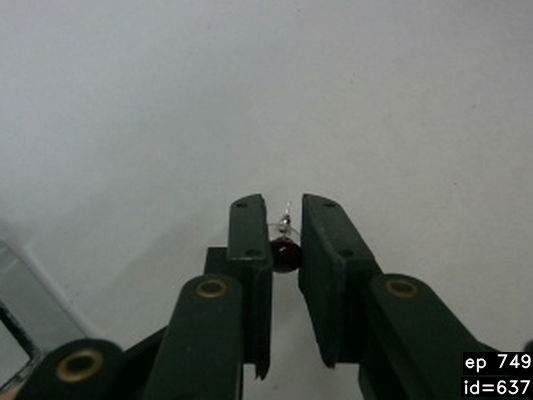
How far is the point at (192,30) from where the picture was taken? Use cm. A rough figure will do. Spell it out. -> Eighteen centimetres
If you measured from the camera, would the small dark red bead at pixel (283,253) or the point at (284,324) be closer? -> The small dark red bead at pixel (283,253)
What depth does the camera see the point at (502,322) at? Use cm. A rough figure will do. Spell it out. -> Thirteen centimetres
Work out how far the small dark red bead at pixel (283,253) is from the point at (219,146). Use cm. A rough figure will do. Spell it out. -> Seven centimetres
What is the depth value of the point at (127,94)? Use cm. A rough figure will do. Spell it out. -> Sixteen centimetres
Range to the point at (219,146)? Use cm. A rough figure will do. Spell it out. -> Fifteen centimetres
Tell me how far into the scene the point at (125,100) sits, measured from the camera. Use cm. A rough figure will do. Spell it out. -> Sixteen centimetres
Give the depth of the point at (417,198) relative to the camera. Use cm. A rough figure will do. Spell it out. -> Fifteen centimetres
